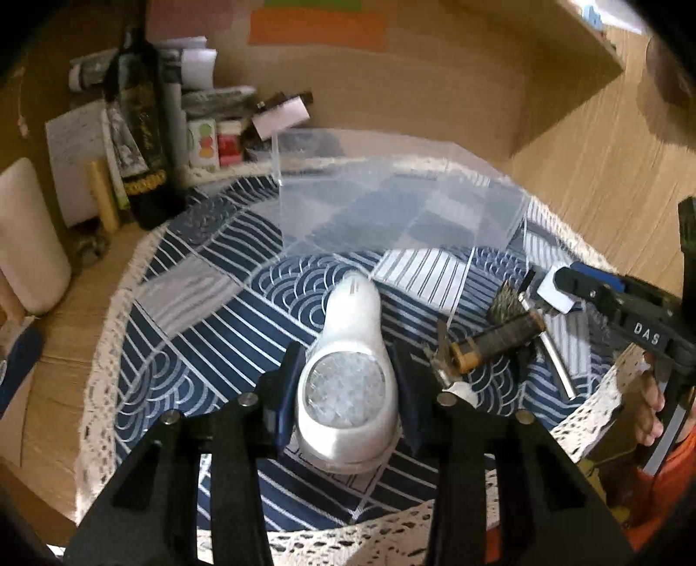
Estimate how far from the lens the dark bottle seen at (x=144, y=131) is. 17.0cm.
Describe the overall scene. A black gripper reaches over a wooden surface covered by a patterned cloth with a lacy border, with a white handheld device between its jaws. A clear plastic box sits behind it, with a dark bottle and assorted clutter at the back left. Small items lie to the right, where a hand and part of another black gripper are also visible.
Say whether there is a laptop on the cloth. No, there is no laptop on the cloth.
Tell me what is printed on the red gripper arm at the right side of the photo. The gripper arm at the right is black rather than red, and it has the letters DAS on it.
